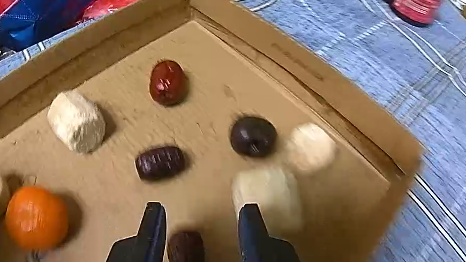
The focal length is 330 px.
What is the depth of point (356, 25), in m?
0.269
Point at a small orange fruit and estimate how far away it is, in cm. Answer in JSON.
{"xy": [36, 217], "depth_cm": 14.0}
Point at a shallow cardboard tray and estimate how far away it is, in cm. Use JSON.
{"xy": [241, 65], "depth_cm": 23.1}
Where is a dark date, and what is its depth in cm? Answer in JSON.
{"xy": [160, 162], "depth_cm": 17.0}
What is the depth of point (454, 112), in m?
0.216
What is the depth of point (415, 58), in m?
0.251
